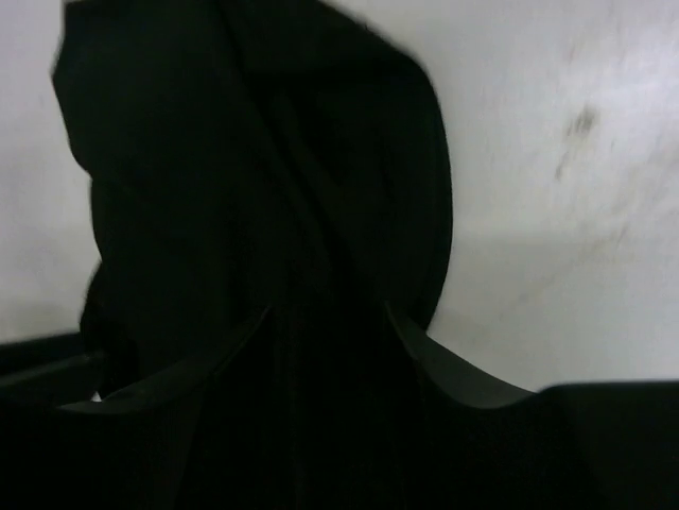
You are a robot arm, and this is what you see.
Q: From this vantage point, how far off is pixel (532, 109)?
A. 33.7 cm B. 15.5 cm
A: B. 15.5 cm
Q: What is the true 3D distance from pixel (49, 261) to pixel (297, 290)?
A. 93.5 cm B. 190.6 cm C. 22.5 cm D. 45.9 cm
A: C. 22.5 cm
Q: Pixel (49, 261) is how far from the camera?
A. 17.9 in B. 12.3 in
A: B. 12.3 in
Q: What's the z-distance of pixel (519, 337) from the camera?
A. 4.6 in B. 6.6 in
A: B. 6.6 in
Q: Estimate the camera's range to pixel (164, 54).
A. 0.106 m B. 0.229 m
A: B. 0.229 m
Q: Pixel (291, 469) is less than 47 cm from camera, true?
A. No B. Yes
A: B. Yes
